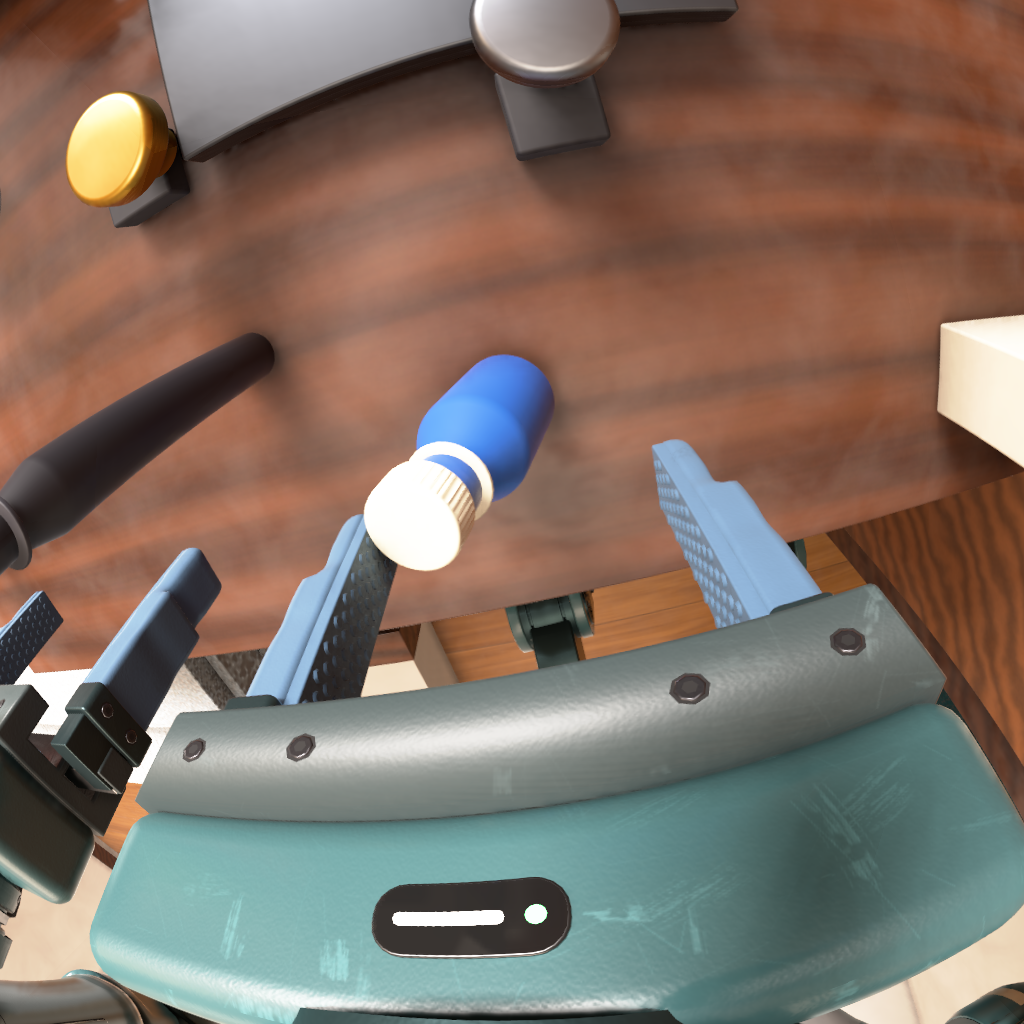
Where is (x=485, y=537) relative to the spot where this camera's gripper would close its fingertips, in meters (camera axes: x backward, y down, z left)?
(-0.107, 0.014, 0.015)

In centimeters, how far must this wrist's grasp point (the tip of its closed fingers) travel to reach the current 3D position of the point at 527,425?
3.5

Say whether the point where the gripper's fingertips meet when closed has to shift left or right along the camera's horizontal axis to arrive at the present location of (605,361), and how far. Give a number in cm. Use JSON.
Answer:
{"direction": "right", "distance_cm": 3.8}

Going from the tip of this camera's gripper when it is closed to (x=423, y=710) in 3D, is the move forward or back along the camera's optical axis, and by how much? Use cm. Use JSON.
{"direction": "back", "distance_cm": 8.8}

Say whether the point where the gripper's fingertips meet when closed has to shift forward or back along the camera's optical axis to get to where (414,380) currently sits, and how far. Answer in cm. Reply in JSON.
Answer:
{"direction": "forward", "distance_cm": 6.7}

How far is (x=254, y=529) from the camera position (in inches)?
10.14

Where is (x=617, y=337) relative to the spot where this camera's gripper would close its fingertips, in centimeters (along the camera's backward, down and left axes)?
(-5.8, -7.2, -4.2)

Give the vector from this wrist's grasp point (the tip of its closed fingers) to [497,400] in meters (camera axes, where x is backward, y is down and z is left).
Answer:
(-0.015, -0.035, 0.006)

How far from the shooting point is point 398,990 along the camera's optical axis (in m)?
0.033

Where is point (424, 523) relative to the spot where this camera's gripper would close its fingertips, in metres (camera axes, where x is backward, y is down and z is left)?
(0.019, 0.004, 0.024)

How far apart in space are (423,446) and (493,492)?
1.10 inches

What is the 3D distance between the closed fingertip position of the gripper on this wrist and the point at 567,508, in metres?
0.102

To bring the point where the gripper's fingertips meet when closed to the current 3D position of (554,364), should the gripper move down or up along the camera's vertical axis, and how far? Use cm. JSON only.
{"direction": "up", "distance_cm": 6.1}

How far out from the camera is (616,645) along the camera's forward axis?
1.318 m

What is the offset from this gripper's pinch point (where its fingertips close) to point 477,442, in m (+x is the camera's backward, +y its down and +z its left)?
(-0.006, -0.020, 0.012)

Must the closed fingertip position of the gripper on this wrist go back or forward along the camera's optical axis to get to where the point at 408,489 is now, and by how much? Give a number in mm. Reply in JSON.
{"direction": "back", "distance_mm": 24}

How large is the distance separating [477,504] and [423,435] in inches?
1.29

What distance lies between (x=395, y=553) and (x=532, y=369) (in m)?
0.098

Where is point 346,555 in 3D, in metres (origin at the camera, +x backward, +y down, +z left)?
(-0.134, 0.011, 0.043)

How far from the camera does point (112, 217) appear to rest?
0.158 metres
